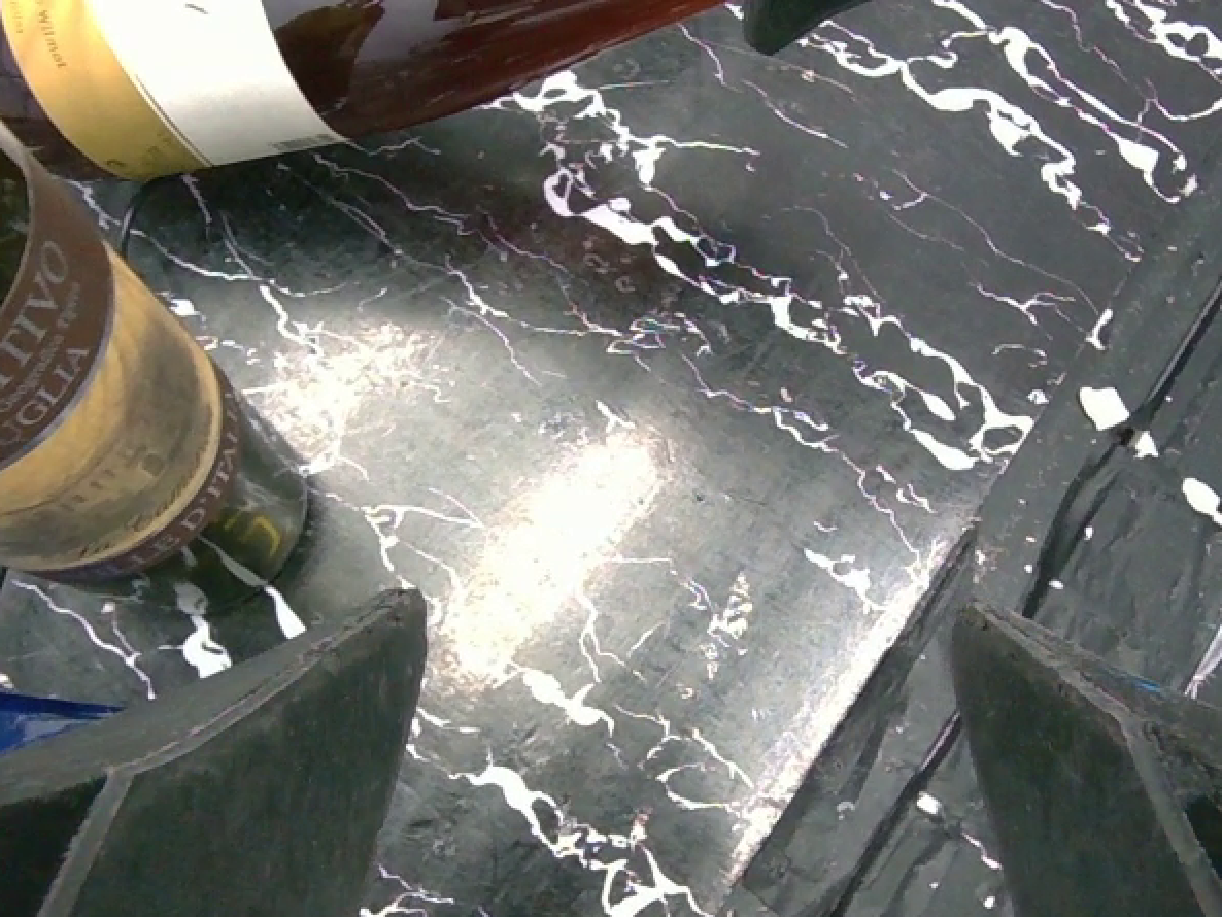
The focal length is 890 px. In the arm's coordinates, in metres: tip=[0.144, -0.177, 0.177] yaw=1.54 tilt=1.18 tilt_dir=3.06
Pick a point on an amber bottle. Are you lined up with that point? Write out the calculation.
Amber bottle: at (141, 87)
Spot straight below the gripper: (631, 696)
Offset right in the picture ≈ -0.157 m
Offset up in the picture ≈ 0.171 m
Picture right, in the arm's axes = (cos(yaw), sin(yaw)) = (cos(1.54), sin(1.54)) = (0.031, 1.000)
Picture up, in the arm's axes = (-sin(yaw), cos(yaw)) = (-1.000, 0.031)
Move = offset right * picture right + offset up * picture up = -0.157 * (0.031, 1.000) + 0.171 * (-1.000, 0.031) = (-0.176, -0.152) m
Goal = tip + move = (0.144, -0.177) + (-0.176, -0.152) = (-0.032, -0.329) m
Length of the move = sqrt((-0.176)^2 + (-0.152)^2) = 0.233 m
Lined up (within 0.02 m)? 0.233 >= 0.02, so no
